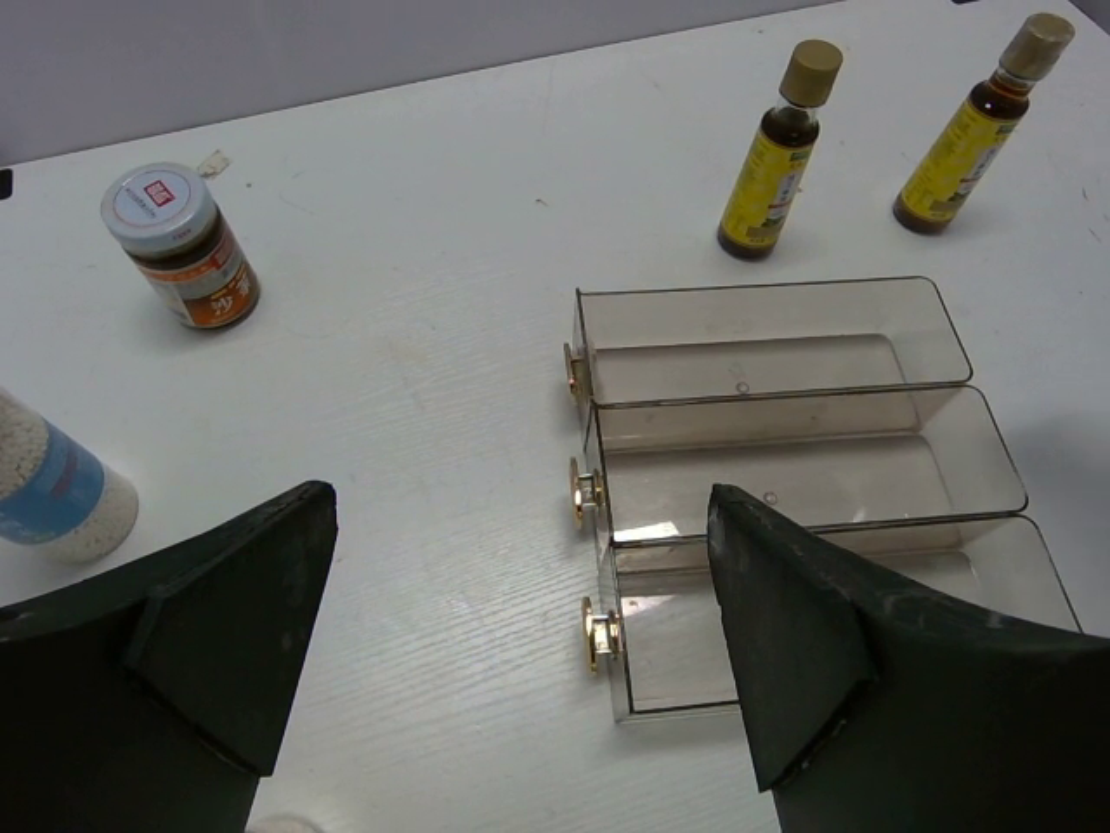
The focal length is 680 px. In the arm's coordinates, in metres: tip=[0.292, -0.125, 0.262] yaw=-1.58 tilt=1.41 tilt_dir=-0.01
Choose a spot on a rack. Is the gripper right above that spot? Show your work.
Rack: at (788, 396)
Spot straight below the gripper: (515, 689)
Gap right in the image ~ 0.151 m
Gap up in the image ~ 0.149 m
Image right, in the arm's axes = (cos(yaw), sin(yaw)) = (cos(-1.58), sin(-1.58)) = (-0.009, -1.000)
Image up, in the arm's axes = (-sin(yaw), cos(yaw)) = (1.000, -0.009)
Move = gap right * image right + gap up * image up = 0.151 * (-0.009, -1.000) + 0.149 * (1.000, -0.009) = (0.148, -0.152) m
New position = tip + move = (0.292, -0.125) + (0.148, -0.152) = (0.440, -0.277) m
Distance to move = sqrt(0.148**2 + (-0.152)**2) = 0.212 m
Lined up (within 0.02 m)? 0.212 >= 0.02, so no
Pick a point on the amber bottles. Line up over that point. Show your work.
Amber bottles: at (770, 165)
Spot straight below the gripper: (515, 689)
Gap right in the image ~ 0.154 m
Gap up in the image ~ 0.301 m
Image right, in the arm's axes = (cos(yaw), sin(yaw)) = (cos(-1.58), sin(-1.58)) = (-0.009, -1.000)
Image up, in the arm's axes = (-sin(yaw), cos(yaw)) = (1.000, -0.009)
Move = gap right * image right + gap up * image up = 0.154 * (-0.009, -1.000) + 0.301 * (1.000, -0.009) = (0.300, -0.157) m
New position = tip + move = (0.292, -0.125) + (0.300, -0.157) = (0.592, -0.282) m
Distance to move = sqrt(0.300**2 + (-0.157)**2) = 0.339 m
Lined up before moving (within 0.02 m)? 0.339 >= 0.02, so no
